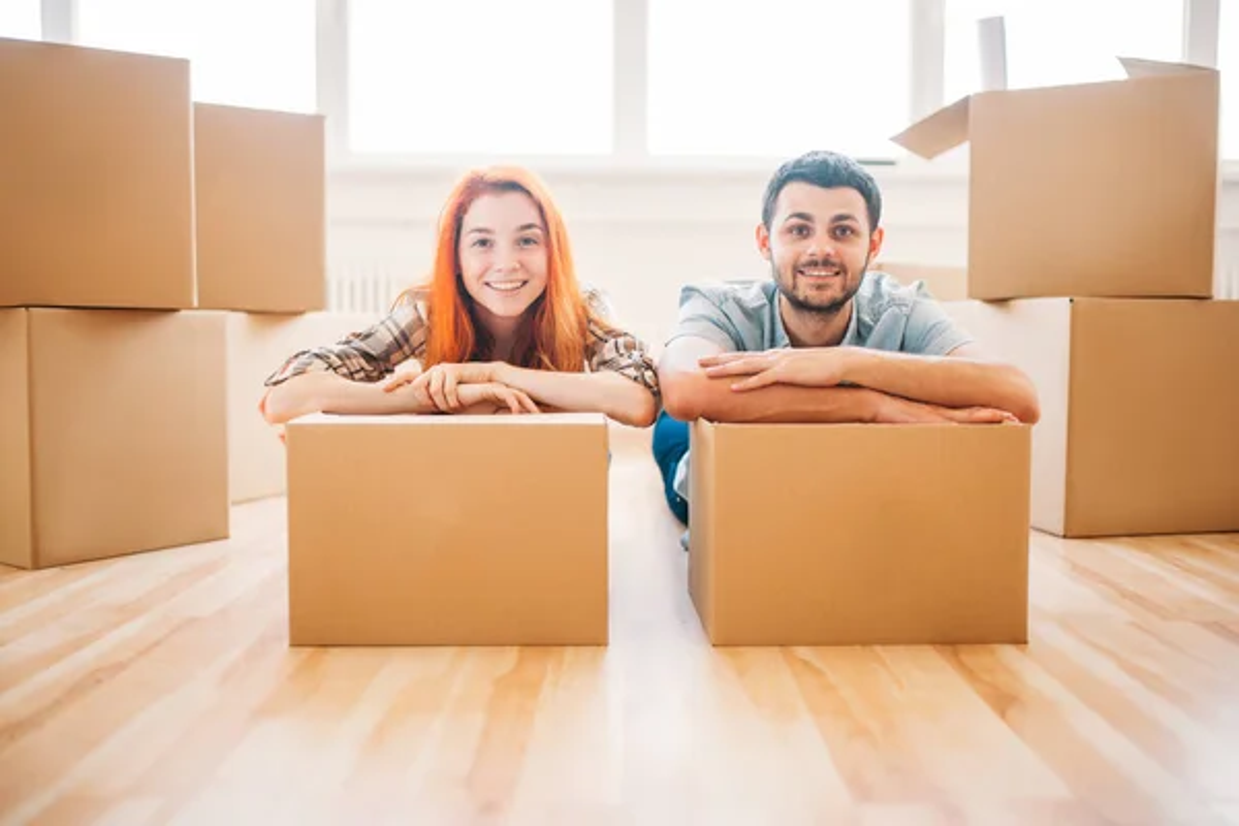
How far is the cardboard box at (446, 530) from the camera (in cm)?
120.8
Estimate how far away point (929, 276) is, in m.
2.85
